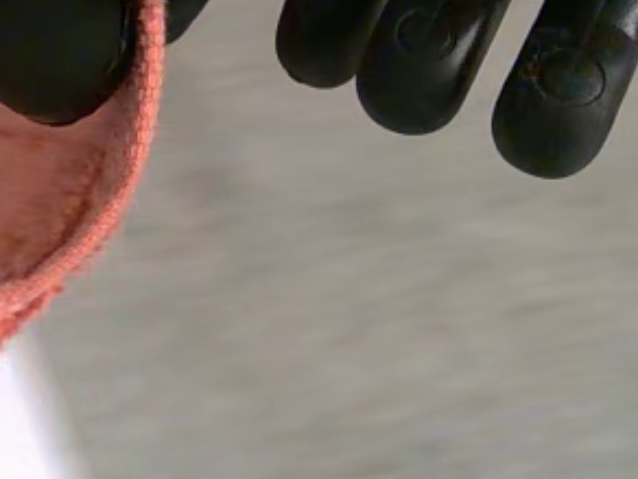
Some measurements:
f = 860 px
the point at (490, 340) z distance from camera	595 millimetres.
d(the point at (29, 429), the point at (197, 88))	252 millimetres.
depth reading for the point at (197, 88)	554 millimetres.
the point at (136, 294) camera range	591 millimetres.
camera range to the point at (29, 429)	577 millimetres.
